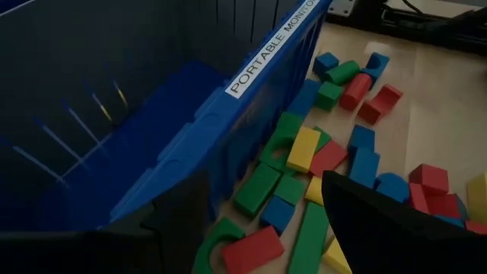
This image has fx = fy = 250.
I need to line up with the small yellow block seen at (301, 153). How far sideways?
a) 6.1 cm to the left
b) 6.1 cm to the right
b) 6.1 cm to the right
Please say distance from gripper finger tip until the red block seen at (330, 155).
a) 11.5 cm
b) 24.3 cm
b) 24.3 cm
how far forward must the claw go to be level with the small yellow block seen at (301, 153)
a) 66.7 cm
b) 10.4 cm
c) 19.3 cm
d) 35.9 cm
c) 19.3 cm
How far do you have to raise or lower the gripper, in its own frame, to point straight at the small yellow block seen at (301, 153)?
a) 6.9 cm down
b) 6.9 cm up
a) 6.9 cm down
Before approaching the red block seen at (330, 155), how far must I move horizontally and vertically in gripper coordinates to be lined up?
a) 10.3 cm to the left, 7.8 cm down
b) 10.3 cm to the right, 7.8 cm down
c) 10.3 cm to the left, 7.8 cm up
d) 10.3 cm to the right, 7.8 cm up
b) 10.3 cm to the right, 7.8 cm down
